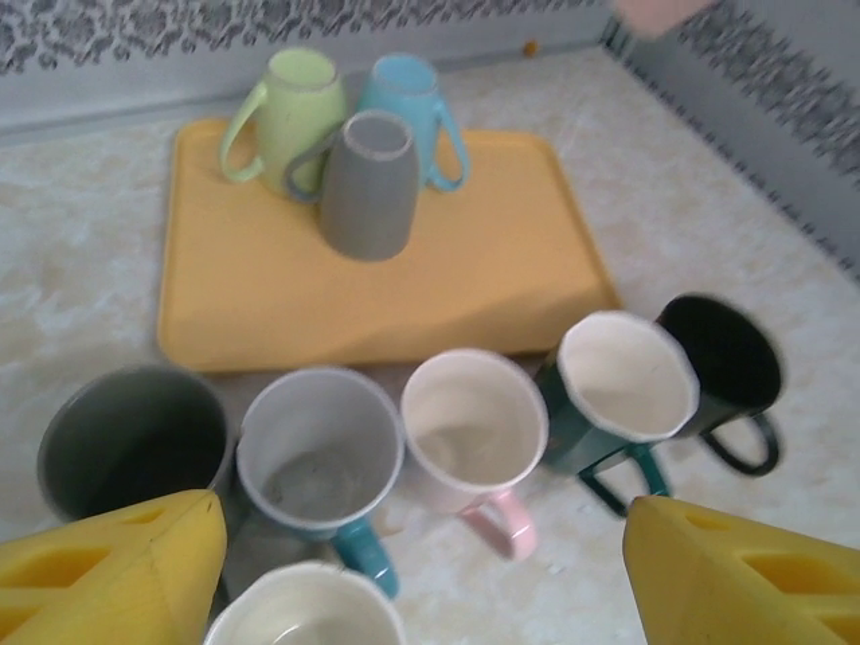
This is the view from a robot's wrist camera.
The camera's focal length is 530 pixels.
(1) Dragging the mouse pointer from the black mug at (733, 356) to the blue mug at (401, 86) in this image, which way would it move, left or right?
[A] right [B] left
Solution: B
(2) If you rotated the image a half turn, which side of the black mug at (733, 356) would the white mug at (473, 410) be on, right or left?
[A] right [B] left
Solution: A
